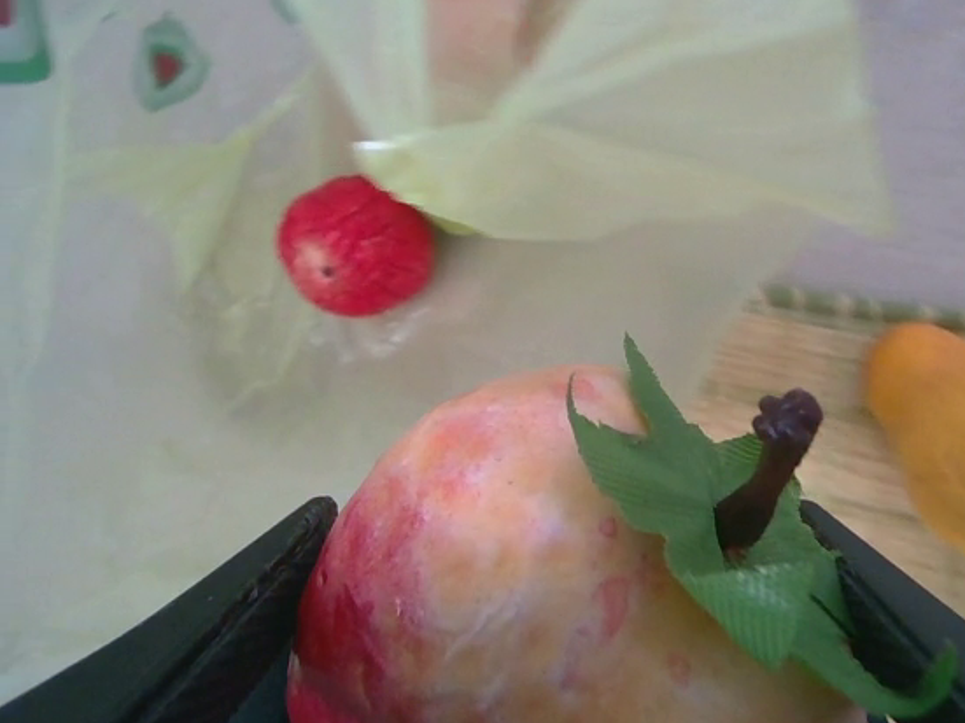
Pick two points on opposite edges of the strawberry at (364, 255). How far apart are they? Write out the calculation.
Actual size ~ 7.2 cm
Opposite edges: (287, 207), (421, 292)
Size in the image = sqrt((421 - 287)**2 + (292 - 207)**2) = 159 px
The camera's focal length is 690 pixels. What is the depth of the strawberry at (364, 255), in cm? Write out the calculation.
Distance = focal length * actual size / size in the image = 690 * 7.2 / 159 = 31.2 cm
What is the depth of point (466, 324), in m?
0.333
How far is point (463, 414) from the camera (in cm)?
7.9
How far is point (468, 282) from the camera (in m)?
0.341
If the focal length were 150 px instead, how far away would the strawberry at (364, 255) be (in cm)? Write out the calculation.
Distance = focal length * actual size / size in the image = 150 * 7.2 / 159 = 6.8 cm
